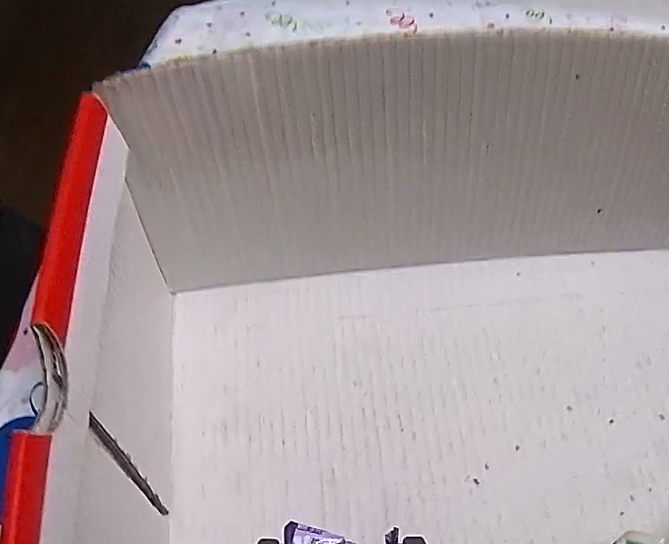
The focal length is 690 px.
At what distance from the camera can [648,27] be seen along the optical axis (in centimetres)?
40.7

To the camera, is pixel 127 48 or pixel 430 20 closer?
pixel 430 20

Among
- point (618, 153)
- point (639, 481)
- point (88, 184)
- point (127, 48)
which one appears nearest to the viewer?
point (88, 184)

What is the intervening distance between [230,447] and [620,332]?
157 millimetres

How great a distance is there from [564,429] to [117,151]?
17.9cm

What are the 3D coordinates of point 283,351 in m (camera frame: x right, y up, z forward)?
(-0.020, -0.030, 0.264)

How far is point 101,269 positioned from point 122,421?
0.046 meters

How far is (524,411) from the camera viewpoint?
241 mm

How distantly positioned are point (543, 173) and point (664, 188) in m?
0.055

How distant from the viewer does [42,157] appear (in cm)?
151.0

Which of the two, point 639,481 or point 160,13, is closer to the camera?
point 639,481

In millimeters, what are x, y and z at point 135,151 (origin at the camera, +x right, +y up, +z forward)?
(-67, 42, 228)

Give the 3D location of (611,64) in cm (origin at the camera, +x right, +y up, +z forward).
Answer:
(9.2, 7.3, 21.5)

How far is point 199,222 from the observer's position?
0.256 m

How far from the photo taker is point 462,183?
25.2cm

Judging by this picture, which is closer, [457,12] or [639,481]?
[639,481]

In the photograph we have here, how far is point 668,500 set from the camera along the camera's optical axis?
215 mm

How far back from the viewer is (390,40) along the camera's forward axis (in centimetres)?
20.8

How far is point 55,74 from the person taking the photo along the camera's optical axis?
173.4 cm

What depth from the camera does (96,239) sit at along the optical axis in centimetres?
18.4

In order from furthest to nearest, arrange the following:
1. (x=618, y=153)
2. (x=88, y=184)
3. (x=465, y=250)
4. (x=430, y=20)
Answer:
(x=430, y=20) > (x=465, y=250) > (x=618, y=153) > (x=88, y=184)

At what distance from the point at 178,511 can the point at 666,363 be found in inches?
7.60

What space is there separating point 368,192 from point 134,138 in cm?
8.6
